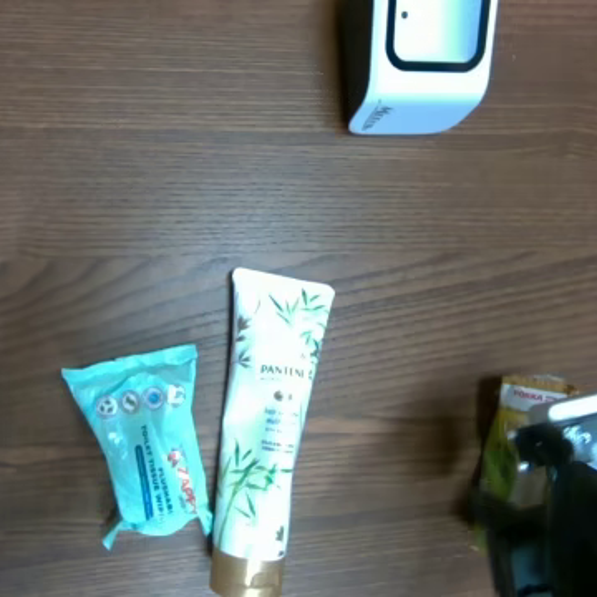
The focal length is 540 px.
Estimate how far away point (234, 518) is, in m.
0.346
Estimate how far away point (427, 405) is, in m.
0.416
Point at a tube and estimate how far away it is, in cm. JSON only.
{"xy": [282, 304], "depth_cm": 37.4}
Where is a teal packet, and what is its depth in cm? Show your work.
Pixel: (131, 390)
Opposite edges: (128, 358), (164, 535)
Apparent size = √((164 - 128)² + (535 - 358)²) = 181 px
Physical size ≈ 11.5 cm
Depth = focal length × physical size / apparent size = 540 × 11.5 / 181 = 34.3 cm
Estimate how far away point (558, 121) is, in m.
0.451
